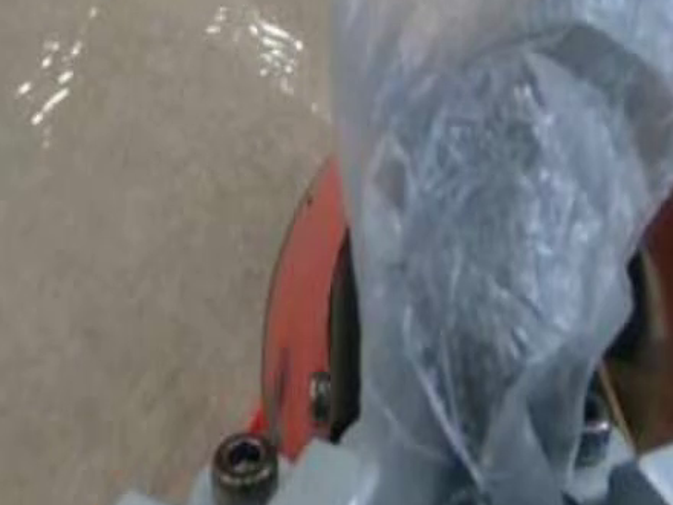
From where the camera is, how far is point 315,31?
0.58m

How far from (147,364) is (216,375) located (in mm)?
42

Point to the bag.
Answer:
[522,147]

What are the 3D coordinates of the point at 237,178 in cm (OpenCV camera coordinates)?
(-6.8, -3.9, 52.2)

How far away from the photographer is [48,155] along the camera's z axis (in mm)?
488

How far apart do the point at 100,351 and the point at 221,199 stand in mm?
111

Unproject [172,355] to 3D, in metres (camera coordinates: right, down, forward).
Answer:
(-0.102, 0.048, 0.471)

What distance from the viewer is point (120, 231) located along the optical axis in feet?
1.59

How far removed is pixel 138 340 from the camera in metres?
0.47

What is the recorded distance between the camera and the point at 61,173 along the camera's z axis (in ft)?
1.60

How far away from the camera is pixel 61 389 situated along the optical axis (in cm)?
44.6

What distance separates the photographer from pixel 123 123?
511 mm

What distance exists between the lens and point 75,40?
519 millimetres
